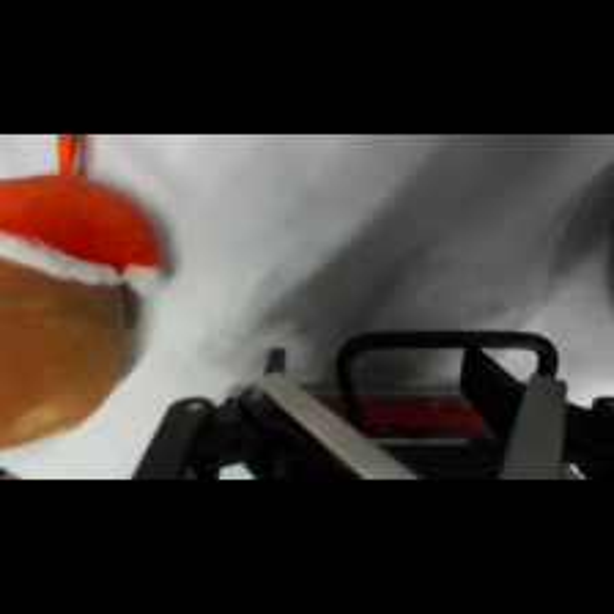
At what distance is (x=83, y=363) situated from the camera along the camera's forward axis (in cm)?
14.5

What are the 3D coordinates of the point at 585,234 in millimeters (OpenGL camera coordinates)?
(155, 43, -186)

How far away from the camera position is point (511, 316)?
0.659ft

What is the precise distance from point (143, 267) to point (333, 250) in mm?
96

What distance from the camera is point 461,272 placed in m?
0.190

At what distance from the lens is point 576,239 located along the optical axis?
18.7cm

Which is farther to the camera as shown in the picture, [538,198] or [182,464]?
[538,198]

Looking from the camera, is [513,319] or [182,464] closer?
[182,464]

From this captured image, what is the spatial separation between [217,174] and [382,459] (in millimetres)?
151

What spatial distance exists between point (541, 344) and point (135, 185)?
0.204m

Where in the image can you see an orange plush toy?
(61, 322)

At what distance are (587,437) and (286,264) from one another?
144 mm

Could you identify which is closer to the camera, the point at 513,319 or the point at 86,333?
the point at 86,333

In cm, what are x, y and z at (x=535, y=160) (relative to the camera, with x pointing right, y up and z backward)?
(11.8, 7.8, -17.2)

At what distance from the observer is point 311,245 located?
181mm

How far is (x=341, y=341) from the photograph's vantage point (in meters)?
0.201

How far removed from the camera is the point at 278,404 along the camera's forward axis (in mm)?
100

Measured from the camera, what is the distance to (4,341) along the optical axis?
0.124m
